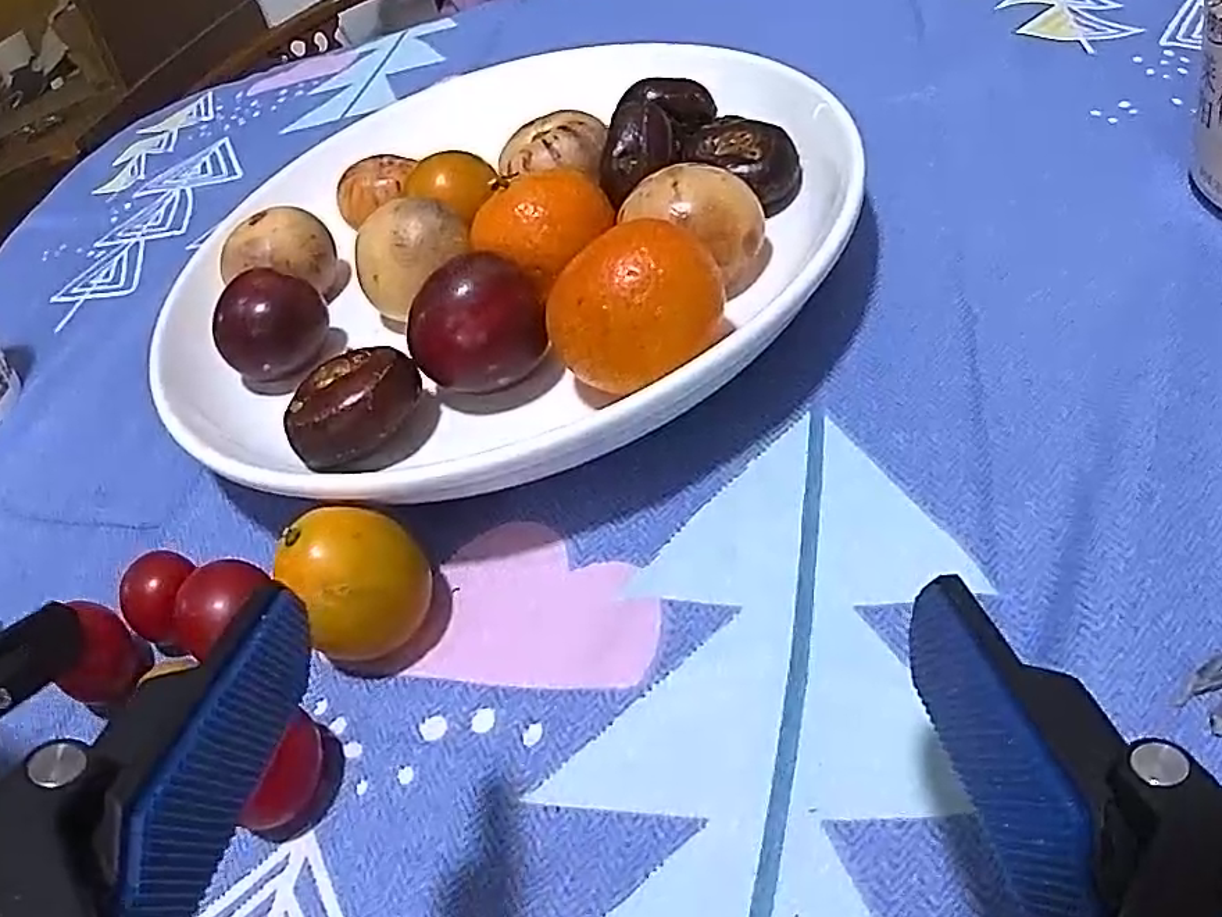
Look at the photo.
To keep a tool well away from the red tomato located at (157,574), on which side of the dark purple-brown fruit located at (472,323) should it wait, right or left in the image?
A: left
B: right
B
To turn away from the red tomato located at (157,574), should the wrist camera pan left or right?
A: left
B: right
B
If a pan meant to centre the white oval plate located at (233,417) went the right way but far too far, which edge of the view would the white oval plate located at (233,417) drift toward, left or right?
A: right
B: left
A
